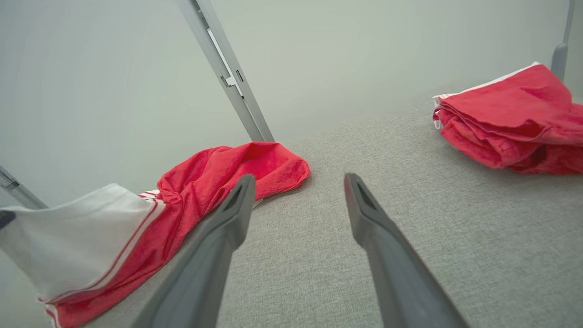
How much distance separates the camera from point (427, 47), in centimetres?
63.6

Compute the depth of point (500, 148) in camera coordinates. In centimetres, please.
18.3

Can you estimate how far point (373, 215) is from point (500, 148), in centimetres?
17.8

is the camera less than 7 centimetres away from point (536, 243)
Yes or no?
No.

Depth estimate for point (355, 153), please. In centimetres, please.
32.2

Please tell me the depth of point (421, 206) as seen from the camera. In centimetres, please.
21.5

